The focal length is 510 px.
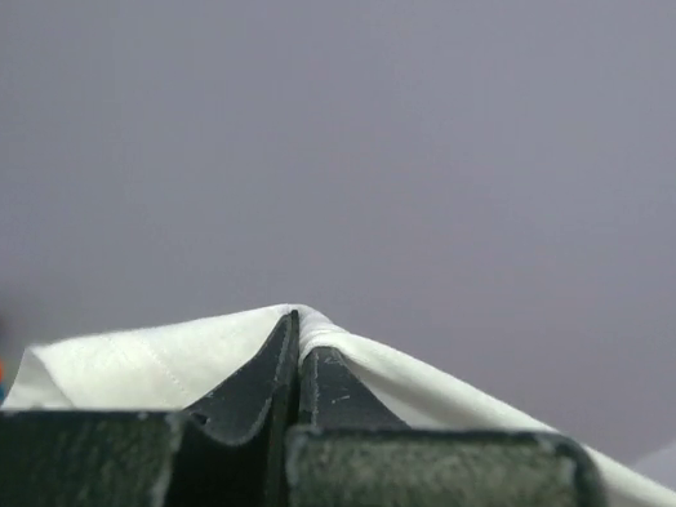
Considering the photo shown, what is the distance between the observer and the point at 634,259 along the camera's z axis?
0.504 metres

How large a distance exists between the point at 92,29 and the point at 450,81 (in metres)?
0.248

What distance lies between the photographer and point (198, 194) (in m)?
0.416

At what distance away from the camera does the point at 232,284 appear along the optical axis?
0.484 metres

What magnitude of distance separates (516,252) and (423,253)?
0.091m

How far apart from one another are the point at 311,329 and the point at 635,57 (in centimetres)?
36.2

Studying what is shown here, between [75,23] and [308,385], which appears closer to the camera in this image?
[308,385]

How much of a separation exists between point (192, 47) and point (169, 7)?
2.7 cm

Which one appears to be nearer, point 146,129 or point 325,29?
point 325,29

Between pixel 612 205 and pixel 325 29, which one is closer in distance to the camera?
pixel 325 29

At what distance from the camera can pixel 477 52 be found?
1.181 feet

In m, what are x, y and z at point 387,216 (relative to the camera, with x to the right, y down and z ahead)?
(0.043, -0.033, 0.447)

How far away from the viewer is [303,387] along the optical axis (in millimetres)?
95

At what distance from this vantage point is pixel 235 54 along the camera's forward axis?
1.142ft

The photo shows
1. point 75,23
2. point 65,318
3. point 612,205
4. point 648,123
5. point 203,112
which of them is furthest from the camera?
point 65,318

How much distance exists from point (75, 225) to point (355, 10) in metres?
0.287

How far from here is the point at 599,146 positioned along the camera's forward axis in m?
0.417

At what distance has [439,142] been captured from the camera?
1.327 feet

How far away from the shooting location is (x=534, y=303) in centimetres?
53.6

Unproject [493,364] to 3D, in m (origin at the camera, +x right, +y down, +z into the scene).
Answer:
(0.184, 0.131, 0.597)

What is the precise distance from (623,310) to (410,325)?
0.771ft

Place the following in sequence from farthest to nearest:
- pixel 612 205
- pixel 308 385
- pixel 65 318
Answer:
pixel 65 318 → pixel 612 205 → pixel 308 385

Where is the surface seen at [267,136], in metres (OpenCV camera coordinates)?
(-0.054, -0.090, 0.389)
